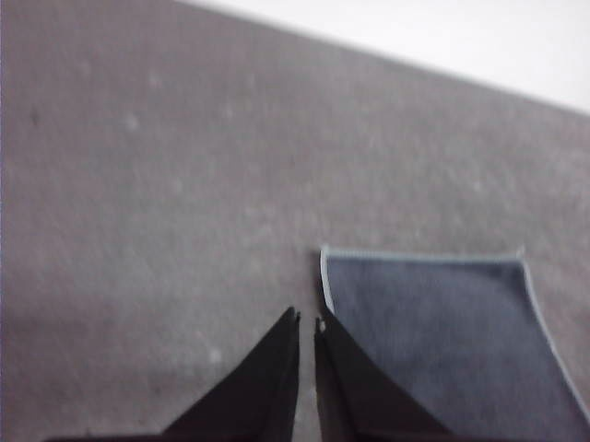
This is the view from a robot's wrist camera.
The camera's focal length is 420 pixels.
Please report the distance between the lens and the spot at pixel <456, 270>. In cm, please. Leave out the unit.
45.2
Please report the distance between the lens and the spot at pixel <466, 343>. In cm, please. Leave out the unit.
39.4
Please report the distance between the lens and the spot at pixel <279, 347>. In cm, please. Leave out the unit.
9.9
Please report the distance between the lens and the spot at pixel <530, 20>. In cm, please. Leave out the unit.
70.0
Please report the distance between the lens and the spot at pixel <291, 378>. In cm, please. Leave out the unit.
9.9
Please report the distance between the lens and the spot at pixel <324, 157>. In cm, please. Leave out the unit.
48.1
